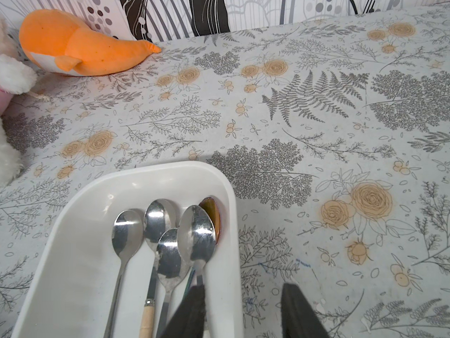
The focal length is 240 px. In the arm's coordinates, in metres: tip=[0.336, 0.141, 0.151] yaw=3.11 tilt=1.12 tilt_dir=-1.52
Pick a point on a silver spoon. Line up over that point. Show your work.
Silver spoon: pixel (159, 215)
Going straight down, the gripper lands at: (269, 327)
Error right in the picture ≈ -0.107 m
Error up in the picture ≈ 0.089 m
Picture right, in the arm's axes = (cos(yaw), sin(yaw)) = (cos(3.11), sin(3.11)) = (-1.000, 0.032)
Picture up, in the arm's axes = (-sin(yaw), cos(yaw)) = (-0.032, -1.000)
Move = error right · picture right + error up · picture up = -0.107 · (-1.000, 0.032) + 0.089 · (-0.032, -1.000) = (0.104, -0.092) m
Goal = tip + move = (0.336, 0.141) + (0.104, -0.092) = (0.440, 0.049) m
Length of the move = √(0.104² + (-0.092)²) = 0.139 m
Already lined up (within 0.02 m)? 0.139 ≥ 0.02, so no
